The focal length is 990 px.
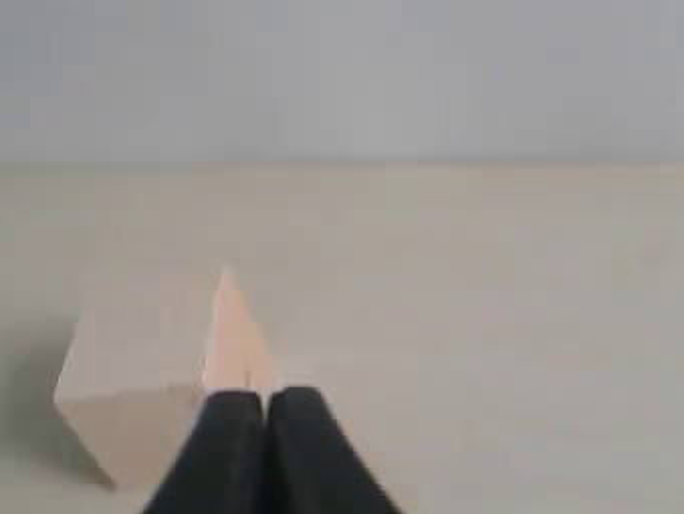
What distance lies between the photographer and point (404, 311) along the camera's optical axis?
23.69 inches

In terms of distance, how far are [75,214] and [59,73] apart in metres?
0.126

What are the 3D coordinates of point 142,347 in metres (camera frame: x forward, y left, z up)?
(0.508, 0.103, -0.047)

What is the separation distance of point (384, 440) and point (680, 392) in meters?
0.147

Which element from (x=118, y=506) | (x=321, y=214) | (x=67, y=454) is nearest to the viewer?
(x=118, y=506)

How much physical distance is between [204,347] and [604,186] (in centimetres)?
28.8

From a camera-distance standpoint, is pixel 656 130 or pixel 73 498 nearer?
pixel 73 498

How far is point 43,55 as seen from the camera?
27.20 inches

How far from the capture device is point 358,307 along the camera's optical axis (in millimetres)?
615

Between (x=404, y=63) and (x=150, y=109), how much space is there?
19.9cm

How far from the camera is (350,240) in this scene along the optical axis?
26.20 inches

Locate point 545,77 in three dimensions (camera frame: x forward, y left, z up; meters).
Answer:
(0.592, -0.119, 0.106)

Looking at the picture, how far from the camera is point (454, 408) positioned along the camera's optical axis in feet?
1.763

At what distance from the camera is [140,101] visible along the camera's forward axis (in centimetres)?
70.1

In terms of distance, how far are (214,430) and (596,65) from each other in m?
0.514

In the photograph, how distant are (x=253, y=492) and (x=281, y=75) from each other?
573mm

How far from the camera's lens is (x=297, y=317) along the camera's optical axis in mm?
623

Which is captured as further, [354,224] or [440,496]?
[354,224]

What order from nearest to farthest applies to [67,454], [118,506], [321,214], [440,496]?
1. [440,496]
2. [118,506]
3. [67,454]
4. [321,214]

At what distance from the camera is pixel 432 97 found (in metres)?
0.625

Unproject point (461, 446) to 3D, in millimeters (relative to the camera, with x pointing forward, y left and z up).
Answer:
(519, -59, -95)

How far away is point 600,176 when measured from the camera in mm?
650

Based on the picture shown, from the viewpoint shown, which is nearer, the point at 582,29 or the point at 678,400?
the point at 678,400
